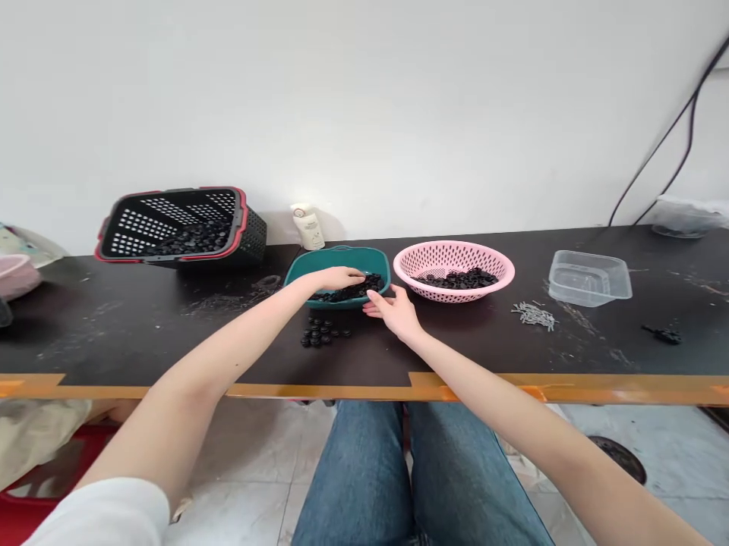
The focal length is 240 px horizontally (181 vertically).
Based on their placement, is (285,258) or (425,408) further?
(285,258)

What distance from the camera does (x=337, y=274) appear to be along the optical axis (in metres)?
0.413

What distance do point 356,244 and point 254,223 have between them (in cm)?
33.4

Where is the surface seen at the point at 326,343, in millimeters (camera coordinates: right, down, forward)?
(-71, 175, 447)

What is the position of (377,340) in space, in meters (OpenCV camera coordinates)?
(0.023, 0.162, 0.436)

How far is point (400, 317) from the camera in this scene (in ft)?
1.277

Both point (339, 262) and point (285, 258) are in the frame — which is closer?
point (339, 262)

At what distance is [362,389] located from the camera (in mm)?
362

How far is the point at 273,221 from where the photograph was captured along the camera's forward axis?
74.5 centimetres

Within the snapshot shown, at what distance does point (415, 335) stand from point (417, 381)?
90 mm

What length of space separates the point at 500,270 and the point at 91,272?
3.994 ft

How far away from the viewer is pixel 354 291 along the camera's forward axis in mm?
506

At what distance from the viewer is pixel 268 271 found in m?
0.683

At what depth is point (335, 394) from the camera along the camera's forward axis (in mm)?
363

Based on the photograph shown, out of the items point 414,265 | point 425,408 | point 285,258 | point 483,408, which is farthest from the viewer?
point 285,258

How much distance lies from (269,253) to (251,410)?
91.7cm

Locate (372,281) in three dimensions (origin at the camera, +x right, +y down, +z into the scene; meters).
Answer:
(0.016, 0.025, 0.526)

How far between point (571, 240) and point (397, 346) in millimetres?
762

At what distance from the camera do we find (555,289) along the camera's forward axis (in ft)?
1.625

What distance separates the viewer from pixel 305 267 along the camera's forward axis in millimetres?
531

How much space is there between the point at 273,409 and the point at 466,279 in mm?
1096

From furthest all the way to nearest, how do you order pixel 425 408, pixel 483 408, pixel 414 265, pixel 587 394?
pixel 414 265, pixel 425 408, pixel 587 394, pixel 483 408

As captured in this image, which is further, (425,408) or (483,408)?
(425,408)
